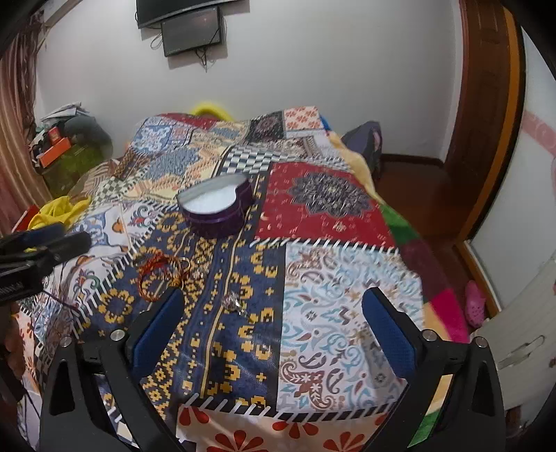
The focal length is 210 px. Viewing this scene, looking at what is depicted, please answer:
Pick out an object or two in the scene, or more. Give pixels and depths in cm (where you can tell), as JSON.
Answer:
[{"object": "white cabinet", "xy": [521, 334]}, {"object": "purple heart-shaped jewelry box", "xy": [217, 205]}, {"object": "small silver ring", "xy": [234, 301]}, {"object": "red thread bracelet", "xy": [153, 275]}, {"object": "patchwork bedspread", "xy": [330, 278], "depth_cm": 17.1}]

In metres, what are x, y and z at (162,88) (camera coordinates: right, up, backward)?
(-0.762, 0.994, -1.120)

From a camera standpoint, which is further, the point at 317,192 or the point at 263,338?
the point at 317,192

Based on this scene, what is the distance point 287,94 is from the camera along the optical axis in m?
1.235

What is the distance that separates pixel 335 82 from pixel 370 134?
1.435 feet

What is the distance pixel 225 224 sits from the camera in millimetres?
226

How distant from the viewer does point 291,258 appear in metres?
0.192

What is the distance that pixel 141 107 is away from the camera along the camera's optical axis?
118.5 cm

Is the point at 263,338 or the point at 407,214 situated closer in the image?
the point at 263,338

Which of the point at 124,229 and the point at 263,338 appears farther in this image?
the point at 124,229

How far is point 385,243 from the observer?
21.1cm

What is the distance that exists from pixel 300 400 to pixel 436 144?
2.213 meters

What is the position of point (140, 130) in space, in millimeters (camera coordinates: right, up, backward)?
(-458, 350, -593)

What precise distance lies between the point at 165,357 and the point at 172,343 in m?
0.013

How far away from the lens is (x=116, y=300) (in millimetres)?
170

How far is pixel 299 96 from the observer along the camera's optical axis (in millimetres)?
1243

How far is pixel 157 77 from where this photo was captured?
3.467ft

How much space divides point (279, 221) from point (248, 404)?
0.617 feet
